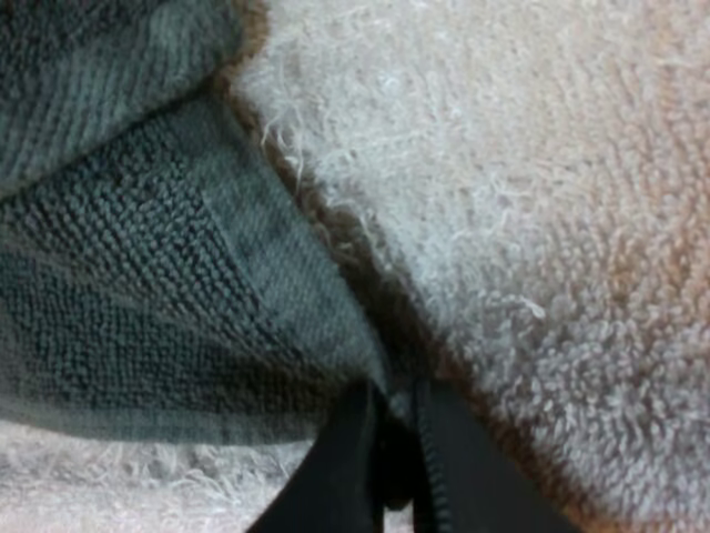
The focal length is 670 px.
Of the two, point <198, 334> and point <570, 34>, the farther is point <198, 334>.
The real-world distance between point <687, 67> and point <570, 34> is approximately 1.8 cm.
When point <687, 67> and point <190, 389> are compared by distance to the camera, the closer is point <687, 67>.
The picture puts point <507, 347> at a depth of 12.1 cm.
Of the two, point <27, 178> and point <520, 158>, the farther is point <27, 178>.
As the crow flies, point <520, 158> to point <190, 389> is 7.9 cm.
